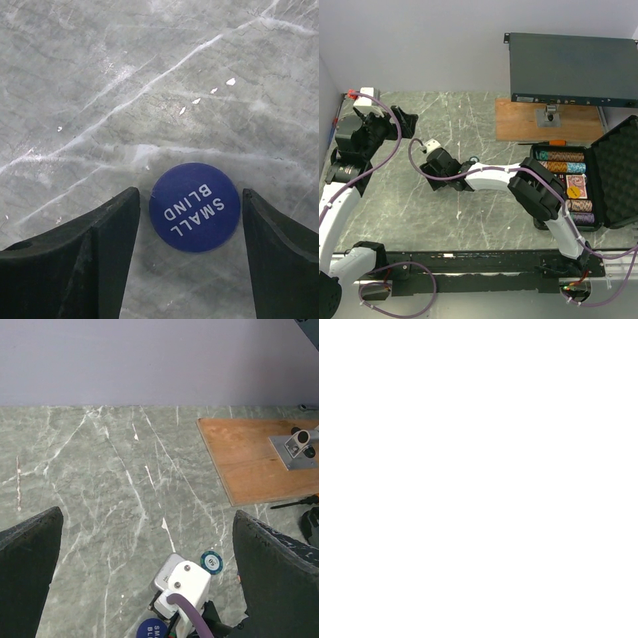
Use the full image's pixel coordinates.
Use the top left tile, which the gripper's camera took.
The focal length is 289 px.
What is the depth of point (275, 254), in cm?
8.0
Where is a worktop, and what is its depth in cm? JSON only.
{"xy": [113, 80], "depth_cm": 15.3}
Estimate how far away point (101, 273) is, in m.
0.092
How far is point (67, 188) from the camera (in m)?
0.157
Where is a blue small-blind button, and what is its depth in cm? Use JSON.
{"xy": [194, 207], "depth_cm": 15.0}
